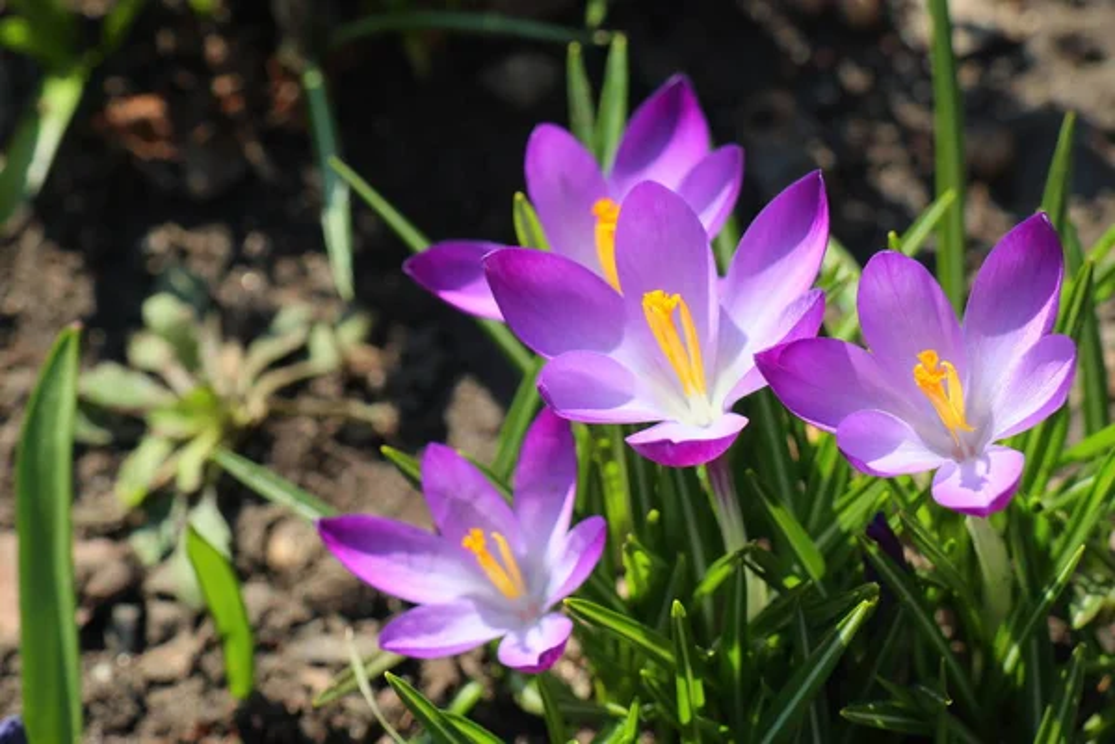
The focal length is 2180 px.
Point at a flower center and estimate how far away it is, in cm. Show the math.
Location: (677, 341)
Endpoints: (656, 291), (701, 397)
Apparent size = sqrt((701 - 656)**2 + (397 - 291)**2) = 115 px
Physical size ~ 1.7 cm
Depth = focal length * physical size / apparent size = 2180 * 1.7 / 115 = 32.2 cm
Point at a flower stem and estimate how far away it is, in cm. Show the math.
Location: (734, 527)
Endpoints: (716, 458), (757, 612)
Apparent size = sqrt((757 - 716)**2 + (612 - 458)**2) = 159 px
Physical size ~ 2.5 cm
Depth = focal length * physical size / apparent size = 2180 * 2.5 / 159 = 34.3 cm
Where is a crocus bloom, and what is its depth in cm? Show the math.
Location: (668, 318)
Endpoints: (541, 374), (820, 263)
Apparent size = sqrt((820 - 541)**2 + (374 - 263)**2) = 300 px
Physical size ~ 4.6 cm
Depth = focal length * physical size / apparent size = 2180 * 4.6 / 300 = 33.4 cm
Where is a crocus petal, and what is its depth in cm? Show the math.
Location: (1011, 300)
Endpoints: (974, 398), (1045, 216)
Apparent size = sqrt((1045 - 974)**2 + (398 - 216)**2) = 195 px
Physical size ~ 2.9 cm
Depth = focal length * physical size / apparent size = 2180 * 2.9 / 195 = 32.4 cm
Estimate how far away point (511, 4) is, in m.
0.532
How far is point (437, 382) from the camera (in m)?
0.487
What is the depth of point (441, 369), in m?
0.489
